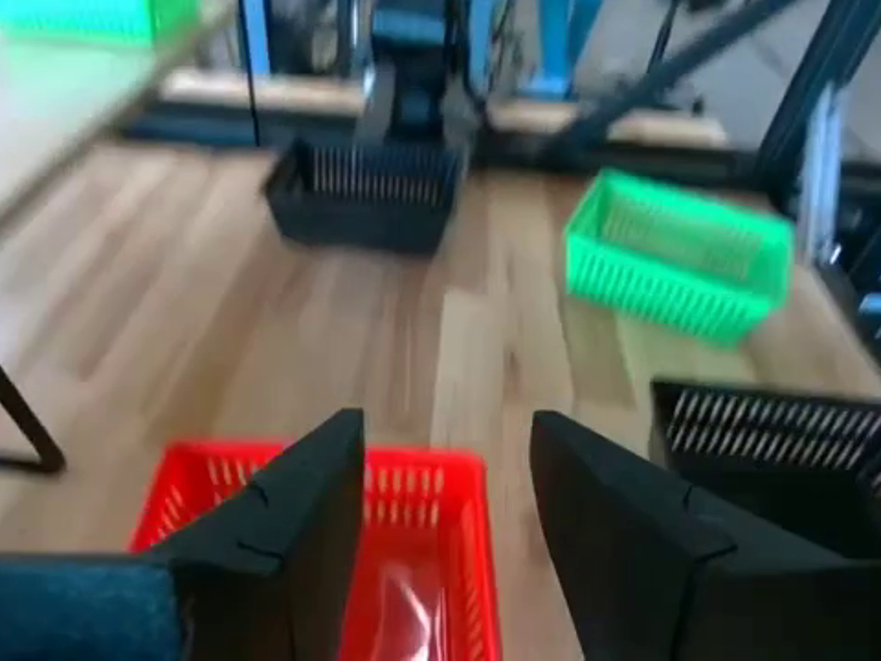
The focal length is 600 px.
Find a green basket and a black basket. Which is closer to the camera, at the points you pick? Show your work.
Green basket: pixel (654, 237), depth ≈ 51.2 cm
Black basket: pixel (847, 469), depth ≈ 35.9 cm
Comparison: 35.9 < 51.2
Answer: black basket
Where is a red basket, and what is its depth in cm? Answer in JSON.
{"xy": [423, 606], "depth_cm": 29.4}
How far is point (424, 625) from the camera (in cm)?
28.8
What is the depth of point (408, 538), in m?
0.319
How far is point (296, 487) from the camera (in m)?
0.073
